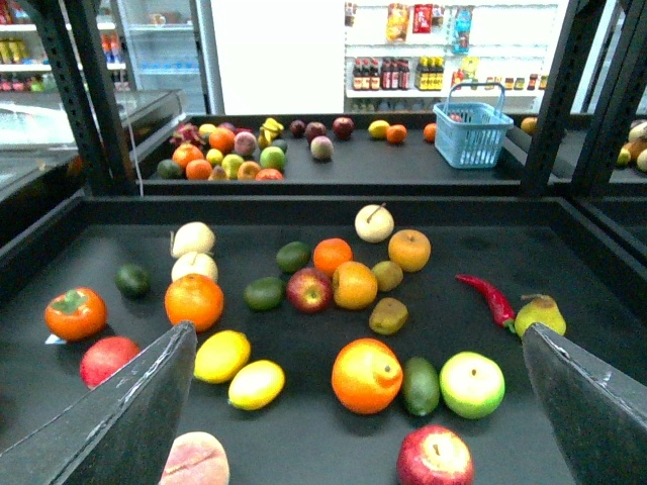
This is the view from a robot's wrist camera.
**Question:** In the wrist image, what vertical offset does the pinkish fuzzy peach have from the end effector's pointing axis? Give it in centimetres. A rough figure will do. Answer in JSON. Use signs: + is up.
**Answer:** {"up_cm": -34}

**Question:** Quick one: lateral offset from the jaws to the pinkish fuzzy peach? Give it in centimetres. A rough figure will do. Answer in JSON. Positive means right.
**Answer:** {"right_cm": -15}

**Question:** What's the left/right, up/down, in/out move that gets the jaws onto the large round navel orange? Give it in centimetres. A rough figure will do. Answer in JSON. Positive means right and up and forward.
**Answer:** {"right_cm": 4, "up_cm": -32, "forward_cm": 28}

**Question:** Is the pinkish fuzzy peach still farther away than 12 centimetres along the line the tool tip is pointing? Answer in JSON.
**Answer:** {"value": true}

